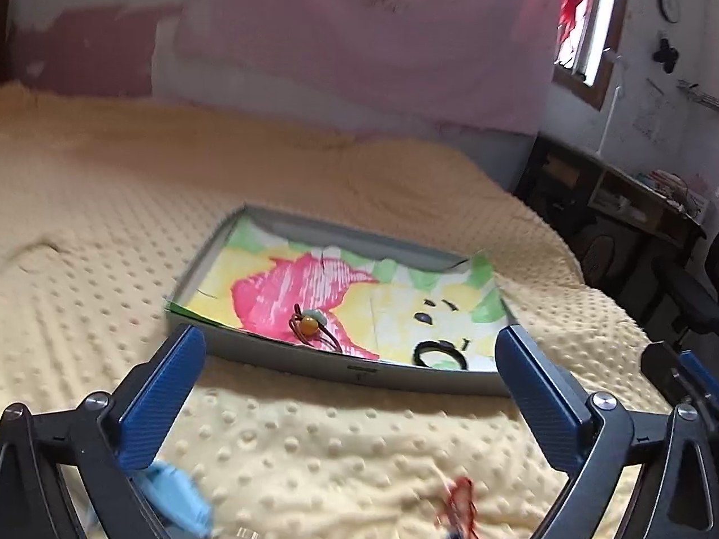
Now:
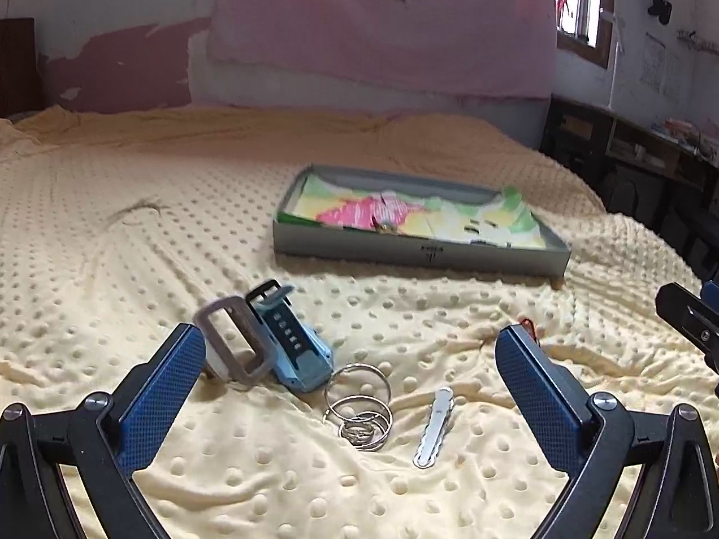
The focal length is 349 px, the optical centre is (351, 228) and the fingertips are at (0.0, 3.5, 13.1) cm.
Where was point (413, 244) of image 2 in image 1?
[337, 362]
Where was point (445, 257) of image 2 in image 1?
[378, 378]
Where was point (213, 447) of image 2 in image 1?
out of view
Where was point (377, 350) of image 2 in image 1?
[264, 519]
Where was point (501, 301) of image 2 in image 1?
[436, 454]
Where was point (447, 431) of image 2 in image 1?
out of view
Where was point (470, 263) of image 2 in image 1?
[409, 385]
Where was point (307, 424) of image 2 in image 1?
out of view
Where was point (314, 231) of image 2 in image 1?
[212, 332]
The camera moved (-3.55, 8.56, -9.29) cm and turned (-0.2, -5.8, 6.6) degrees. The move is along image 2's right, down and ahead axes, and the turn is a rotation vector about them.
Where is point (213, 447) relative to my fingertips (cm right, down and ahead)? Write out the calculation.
In image 1: out of view, so can't triangulate
Estimated depth ~ 14.9 cm
Right of the camera ~ -7.4 cm
Down from the camera ~ 11.7 cm
Offset = (right, down, depth) - fingertips = (-7.4, 11.7, 14.9) - (0.0, 3.5, 13.1) = (-7.4, 8.2, 1.8) cm
Between the fingers? no
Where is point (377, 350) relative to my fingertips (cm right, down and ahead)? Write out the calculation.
In image 1: (264, 519)
Lens distortion: too large to triangulate
Estimated depth ~ 24.5 cm
Right of the camera ~ 2.0 cm
Down from the camera ~ 9.0 cm
Offset = (right, down, depth) - fingertips = (2.0, 9.0, 24.5) - (0.0, 3.5, 13.1) = (2.0, 5.5, 11.4) cm
Between the fingers? no
